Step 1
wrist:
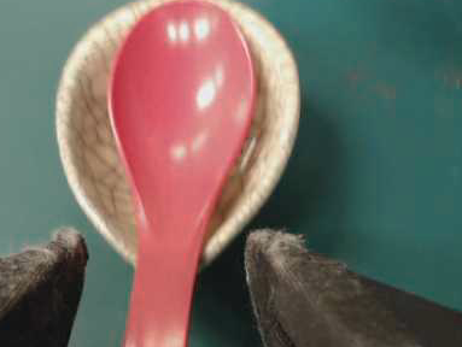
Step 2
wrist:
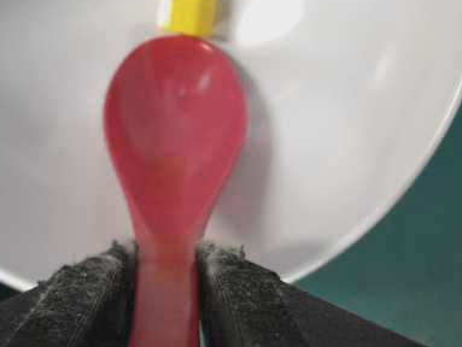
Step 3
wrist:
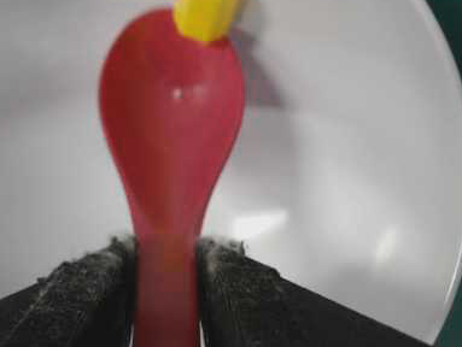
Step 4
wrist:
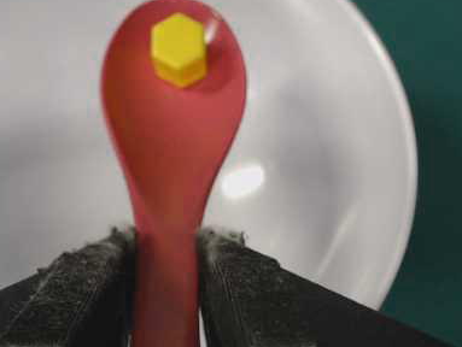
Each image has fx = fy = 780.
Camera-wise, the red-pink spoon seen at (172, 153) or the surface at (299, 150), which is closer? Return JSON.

{"result": "red-pink spoon seen at (172, 153)"}

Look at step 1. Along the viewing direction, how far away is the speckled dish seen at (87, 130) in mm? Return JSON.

{"result_mm": 201}

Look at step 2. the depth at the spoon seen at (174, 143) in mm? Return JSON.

{"result_mm": 207}

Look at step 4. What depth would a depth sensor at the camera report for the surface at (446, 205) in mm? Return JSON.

{"result_mm": 285}

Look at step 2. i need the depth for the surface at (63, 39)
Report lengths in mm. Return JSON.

{"result_mm": 230}

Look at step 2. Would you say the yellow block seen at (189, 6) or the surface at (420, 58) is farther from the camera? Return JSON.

{"result": "yellow block seen at (189, 6)"}

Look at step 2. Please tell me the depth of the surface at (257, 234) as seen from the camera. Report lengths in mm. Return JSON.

{"result_mm": 200}

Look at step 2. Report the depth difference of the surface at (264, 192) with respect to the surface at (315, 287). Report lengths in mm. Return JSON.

{"result_mm": -42}

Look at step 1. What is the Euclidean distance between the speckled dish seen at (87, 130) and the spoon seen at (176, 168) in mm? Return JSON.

{"result_mm": 27}

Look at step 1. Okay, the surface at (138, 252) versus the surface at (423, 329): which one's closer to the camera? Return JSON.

{"result": "surface at (423, 329)"}

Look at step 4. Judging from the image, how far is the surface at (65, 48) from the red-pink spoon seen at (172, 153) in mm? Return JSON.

{"result_mm": 114}

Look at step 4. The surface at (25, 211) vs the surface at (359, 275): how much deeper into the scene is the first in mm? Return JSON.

{"result_mm": 43}

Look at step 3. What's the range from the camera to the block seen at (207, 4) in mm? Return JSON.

{"result_mm": 195}

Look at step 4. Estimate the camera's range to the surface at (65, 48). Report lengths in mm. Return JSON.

{"result_mm": 265}

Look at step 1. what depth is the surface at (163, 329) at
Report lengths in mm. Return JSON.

{"result_mm": 152}

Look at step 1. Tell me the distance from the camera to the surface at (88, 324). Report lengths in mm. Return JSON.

{"result_mm": 190}

